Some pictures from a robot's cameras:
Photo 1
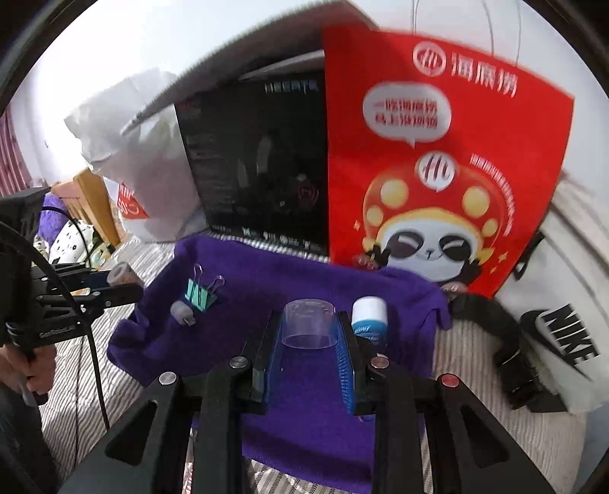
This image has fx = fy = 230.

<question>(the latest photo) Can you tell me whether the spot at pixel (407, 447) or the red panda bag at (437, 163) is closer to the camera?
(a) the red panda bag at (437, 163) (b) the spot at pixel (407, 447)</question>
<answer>(b)</answer>
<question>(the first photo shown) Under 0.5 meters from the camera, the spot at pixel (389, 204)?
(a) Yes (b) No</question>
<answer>(a)</answer>
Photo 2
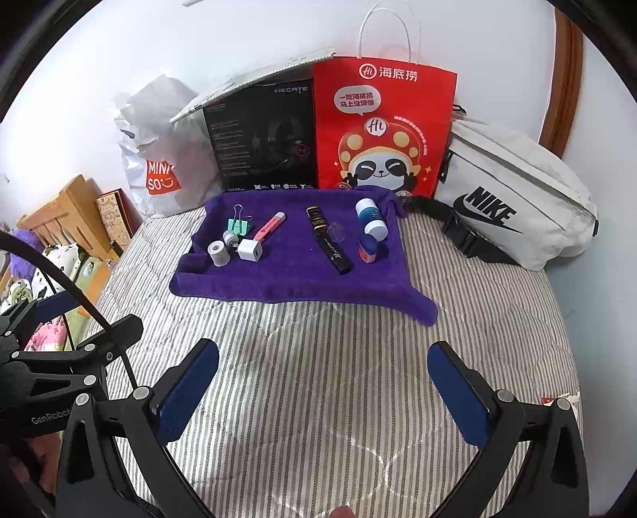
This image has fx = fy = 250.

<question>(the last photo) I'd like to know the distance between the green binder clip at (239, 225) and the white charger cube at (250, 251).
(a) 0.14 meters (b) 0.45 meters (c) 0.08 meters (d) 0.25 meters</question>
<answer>(c)</answer>
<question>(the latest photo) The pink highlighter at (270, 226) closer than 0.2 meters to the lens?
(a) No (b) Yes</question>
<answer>(a)</answer>
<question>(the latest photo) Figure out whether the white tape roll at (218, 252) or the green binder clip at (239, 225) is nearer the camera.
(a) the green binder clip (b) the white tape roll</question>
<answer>(b)</answer>
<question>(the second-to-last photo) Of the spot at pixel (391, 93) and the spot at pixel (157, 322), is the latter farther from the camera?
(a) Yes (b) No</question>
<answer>(a)</answer>
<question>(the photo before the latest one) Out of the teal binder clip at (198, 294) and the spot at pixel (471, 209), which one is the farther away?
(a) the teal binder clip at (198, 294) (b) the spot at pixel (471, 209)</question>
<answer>(a)</answer>
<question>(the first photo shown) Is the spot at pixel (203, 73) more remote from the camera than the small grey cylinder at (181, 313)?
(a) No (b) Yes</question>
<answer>(a)</answer>
